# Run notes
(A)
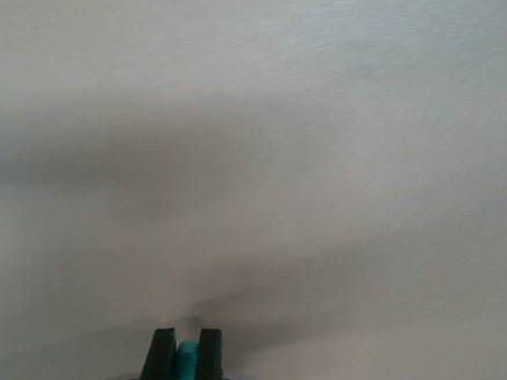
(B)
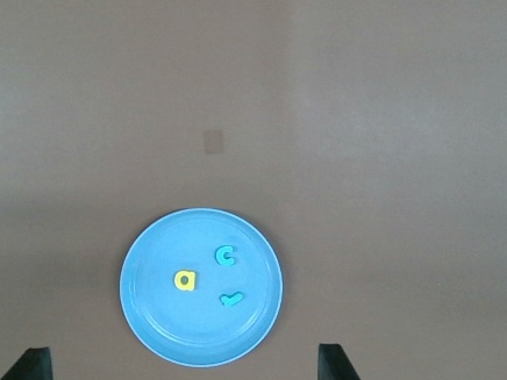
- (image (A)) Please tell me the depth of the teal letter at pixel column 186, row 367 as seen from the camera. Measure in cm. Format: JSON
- {"value_cm": 15}
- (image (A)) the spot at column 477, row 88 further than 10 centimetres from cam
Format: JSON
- {"value": true}
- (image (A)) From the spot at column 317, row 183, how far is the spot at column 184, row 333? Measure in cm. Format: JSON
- {"value_cm": 8}
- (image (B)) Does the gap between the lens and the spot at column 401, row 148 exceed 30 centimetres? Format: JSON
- {"value": true}
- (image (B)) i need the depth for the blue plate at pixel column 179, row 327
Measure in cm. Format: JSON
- {"value_cm": 56}
